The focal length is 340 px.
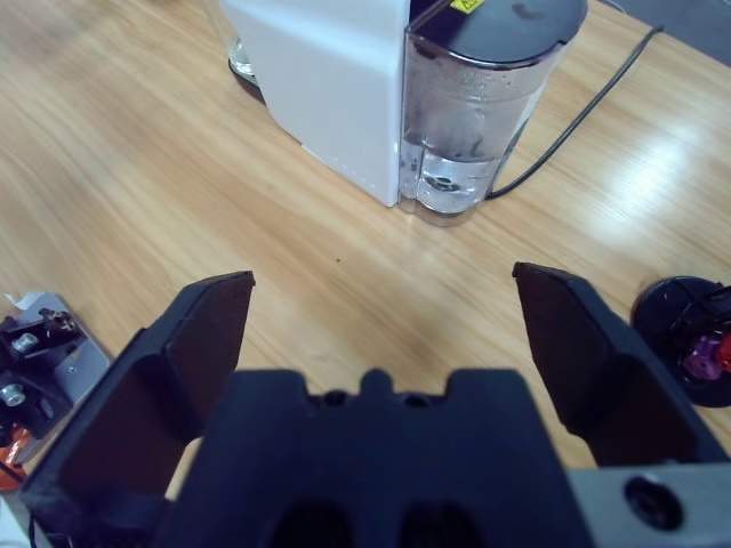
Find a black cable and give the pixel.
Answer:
[583,114]

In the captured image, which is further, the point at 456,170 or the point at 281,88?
the point at 281,88

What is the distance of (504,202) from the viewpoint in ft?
1.09

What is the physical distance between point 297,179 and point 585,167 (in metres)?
0.29

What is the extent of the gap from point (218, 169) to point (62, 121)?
222mm

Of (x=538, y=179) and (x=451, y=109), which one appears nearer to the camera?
(x=451, y=109)

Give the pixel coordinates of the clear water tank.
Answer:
(480,103)

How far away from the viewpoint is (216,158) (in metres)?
0.36

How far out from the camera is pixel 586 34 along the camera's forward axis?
408mm

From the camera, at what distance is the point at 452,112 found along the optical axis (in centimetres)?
20.2

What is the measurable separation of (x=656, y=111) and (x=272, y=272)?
0.45 m

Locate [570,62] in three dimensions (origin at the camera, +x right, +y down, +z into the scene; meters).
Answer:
(0.229, -0.268, 0.393)

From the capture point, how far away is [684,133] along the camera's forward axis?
354 millimetres

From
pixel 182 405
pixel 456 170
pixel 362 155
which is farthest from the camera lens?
pixel 362 155

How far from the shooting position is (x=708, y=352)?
9.29 inches

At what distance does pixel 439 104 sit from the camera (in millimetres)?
201

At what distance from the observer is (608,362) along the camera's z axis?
0.238ft

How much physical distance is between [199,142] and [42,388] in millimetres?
275

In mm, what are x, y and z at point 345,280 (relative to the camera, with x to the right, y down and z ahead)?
(-27, -10, 311)
